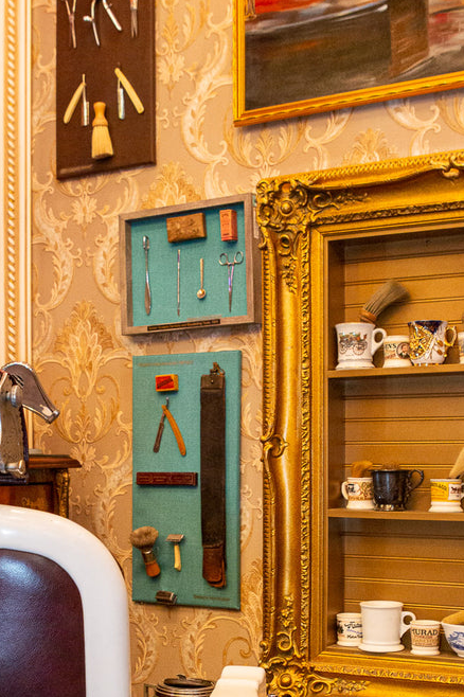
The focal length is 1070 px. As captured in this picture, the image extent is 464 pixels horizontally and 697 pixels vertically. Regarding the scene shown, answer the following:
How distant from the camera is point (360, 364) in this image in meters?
2.70

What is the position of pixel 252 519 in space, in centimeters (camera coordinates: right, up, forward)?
(6, -46, 287)

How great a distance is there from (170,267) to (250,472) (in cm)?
64

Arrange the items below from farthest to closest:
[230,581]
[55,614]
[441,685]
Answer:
[230,581], [441,685], [55,614]

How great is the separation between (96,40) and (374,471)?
159 centimetres

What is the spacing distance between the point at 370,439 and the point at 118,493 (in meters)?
0.79

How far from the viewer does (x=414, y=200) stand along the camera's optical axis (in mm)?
2625

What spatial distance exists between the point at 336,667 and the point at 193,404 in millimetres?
845

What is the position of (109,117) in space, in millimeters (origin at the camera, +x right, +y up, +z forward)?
(-365, 678, 3269)

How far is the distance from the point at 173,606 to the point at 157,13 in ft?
5.59

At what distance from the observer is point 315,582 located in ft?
8.65

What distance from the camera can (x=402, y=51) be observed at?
109 inches

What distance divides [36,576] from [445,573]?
1645 mm

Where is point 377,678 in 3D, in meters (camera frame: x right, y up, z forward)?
(0.35, -0.79, 2.48)

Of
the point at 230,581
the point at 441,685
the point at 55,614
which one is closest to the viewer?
the point at 55,614

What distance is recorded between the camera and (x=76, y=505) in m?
3.19

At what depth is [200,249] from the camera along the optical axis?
9.88 feet

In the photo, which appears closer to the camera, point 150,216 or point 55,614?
point 55,614

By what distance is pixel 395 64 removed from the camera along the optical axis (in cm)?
277

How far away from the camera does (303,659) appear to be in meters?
2.59

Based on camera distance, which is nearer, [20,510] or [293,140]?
[20,510]

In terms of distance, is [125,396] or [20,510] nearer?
[20,510]

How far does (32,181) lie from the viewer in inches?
135
